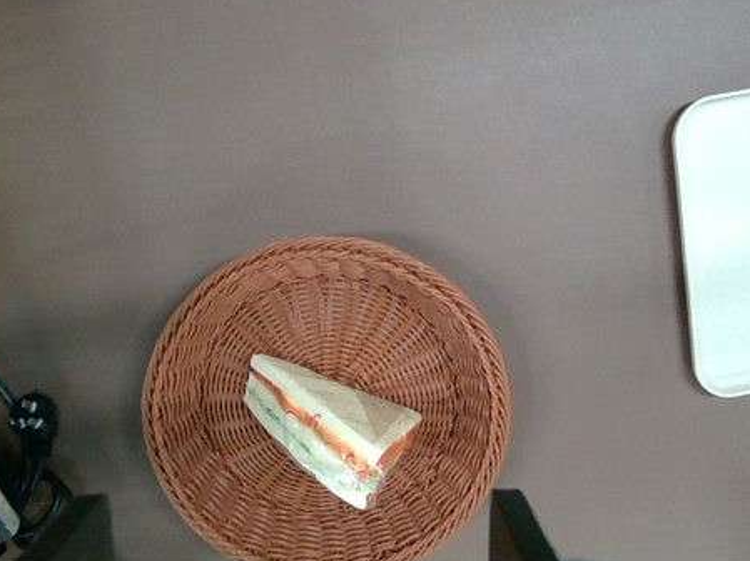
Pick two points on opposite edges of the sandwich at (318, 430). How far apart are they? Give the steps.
Actual size ~ 7.5 cm
Edge pixels: (304, 469), (338, 382)
Size in pixels = sqrt((338 - 304)**2 + (469 - 382)**2) = 93 px
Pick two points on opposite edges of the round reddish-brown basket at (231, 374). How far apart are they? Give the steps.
Actual size ~ 29.1 cm
Edge pixels: (141, 409), (508, 409)
Size in pixels = 508 - 141 = 367 px
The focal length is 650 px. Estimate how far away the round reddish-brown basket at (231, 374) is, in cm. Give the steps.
Distance from the camera = focal length * actual size / size in pixels = 650 * 29.1 / 367 = 51.5 cm
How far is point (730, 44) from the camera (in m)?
0.53
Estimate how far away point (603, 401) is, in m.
0.58
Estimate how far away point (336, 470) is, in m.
0.45
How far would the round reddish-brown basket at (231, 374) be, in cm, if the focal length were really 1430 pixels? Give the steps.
Distance from the camera = focal length * actual size / size in pixels = 1430 * 29.1 / 367 = 113.4 cm
